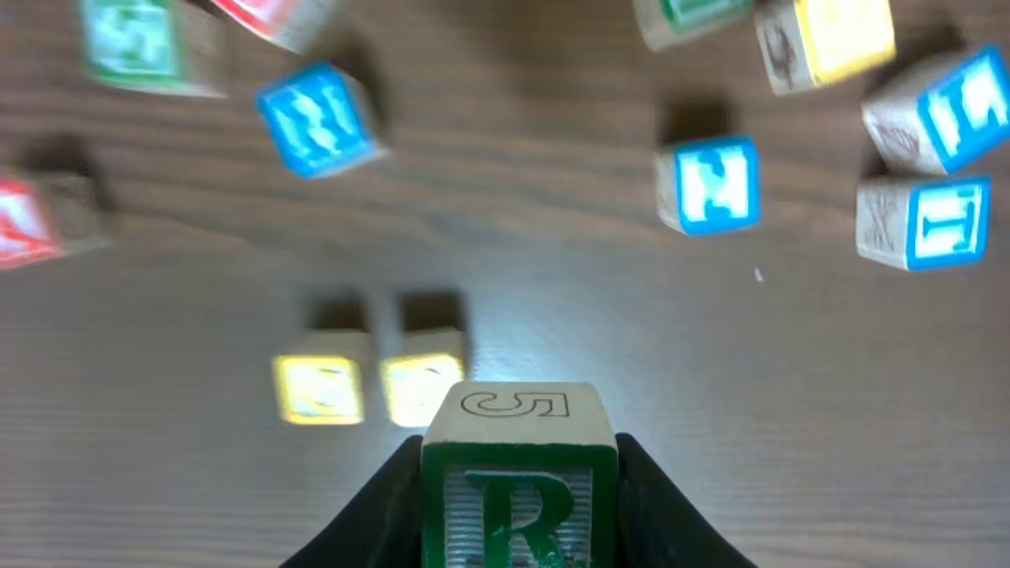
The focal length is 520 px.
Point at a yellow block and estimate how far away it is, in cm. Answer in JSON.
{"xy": [846, 26], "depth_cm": 17.4}
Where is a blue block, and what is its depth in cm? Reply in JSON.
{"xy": [310, 108], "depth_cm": 18.1}
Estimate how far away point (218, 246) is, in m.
0.225
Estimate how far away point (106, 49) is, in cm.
17.7
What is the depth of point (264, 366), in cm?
24.0
